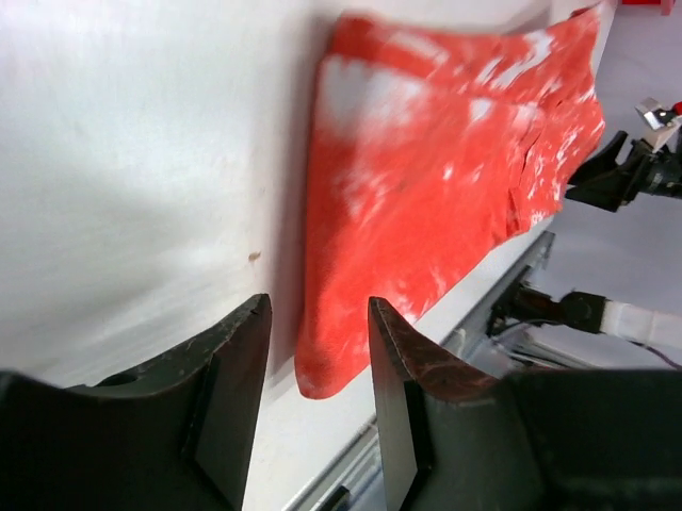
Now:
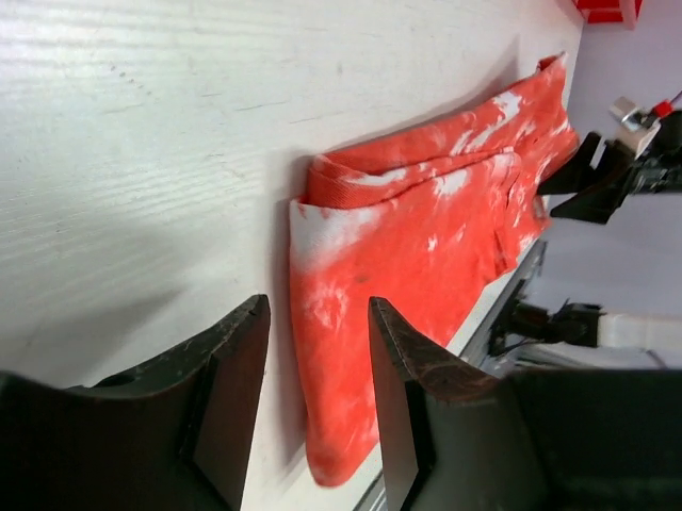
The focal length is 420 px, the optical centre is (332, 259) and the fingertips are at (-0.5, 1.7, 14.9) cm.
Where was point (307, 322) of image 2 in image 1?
[330, 201]
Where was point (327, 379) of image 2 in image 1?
[336, 273]
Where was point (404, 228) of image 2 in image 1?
[428, 137]
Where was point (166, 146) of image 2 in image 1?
out of view
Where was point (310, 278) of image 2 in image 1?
[344, 148]
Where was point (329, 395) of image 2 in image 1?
[329, 291]
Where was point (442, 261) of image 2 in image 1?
[456, 199]
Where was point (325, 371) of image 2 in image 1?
[335, 264]
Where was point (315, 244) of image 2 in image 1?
[355, 107]
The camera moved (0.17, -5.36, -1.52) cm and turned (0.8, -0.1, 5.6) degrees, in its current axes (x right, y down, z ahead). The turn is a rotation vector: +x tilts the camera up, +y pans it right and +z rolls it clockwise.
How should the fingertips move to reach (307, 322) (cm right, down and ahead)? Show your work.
In image 1: (330, 201)
Lens distortion: small
With the camera's turn undone = (330, 201) rotated by (-0.8, 0.1, -5.6) degrees = (325, 207)
Shift in y = 207 - 322 = -115 px
Pixels from centre = 207 - 259 = -52 px
Depth = (focal length * move down - pixels from centre * move ahead) / shift = (420 * (-5.36) - (-52) * (-1.52)) / (-115) = (-2251.2 - 79.04) / (-115) = -2330.24 / (-115) = 20.3 cm
Right of the camera = (x - centre x) * depth / focal length = (307 - 332) * 20.3 / 420 = -1.2 cm
Down from the camera = (y - centre y) * depth / focal length = (322 - 259) * 20.3 / 420 = 3.0 cm
Offset = (right, down, depth) - fingertips = (-1.2, 3.0, 20.3) - (-0.5, 1.7, 14.9) = (-0.7, 1.3, 5.4) cm
Would closing now pinch that exact spot? no
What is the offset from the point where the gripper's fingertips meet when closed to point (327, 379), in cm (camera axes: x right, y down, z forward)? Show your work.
In image 1: (336, 273)
Lens distortion: small
With the camera's turn undone = (336, 273) rotated by (-0.8, 0.1, -5.6) degrees = (338, 278)
Shift in y = 278 - 379 = -101 px
Pixels from centre = 278 - 259 = 19 px
Depth = (focal length * move down - pixels from centre * move ahead) / shift = (420 * (-5.36) - 19 * (-1.52)) / (-101) = (-2251.2 - (-28.88)) / (-101) = -2222.32 / (-101) = 22.0 cm
Right of the camera = (x - centre x) * depth / focal length = (327 - 332) * 22.0 / 420 = -0.3 cm
Down from the camera = (y - centre y) * depth / focal length = (379 - 259) * 22.0 / 420 = 6.3 cm
Offset = (right, down, depth) - fingertips = (-0.3, 6.3, 22.0) - (-0.5, 1.7, 14.9) = (0.2, 4.6, 7.1) cm
Would closing now pinch that exact spot? no
